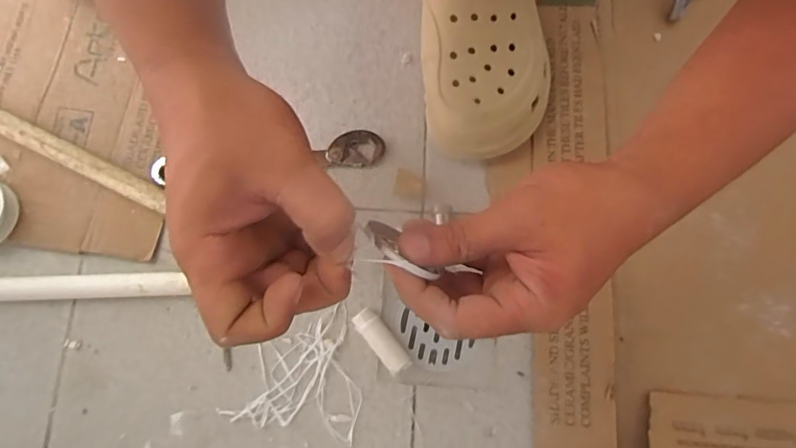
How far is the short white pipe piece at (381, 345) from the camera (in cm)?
42.2
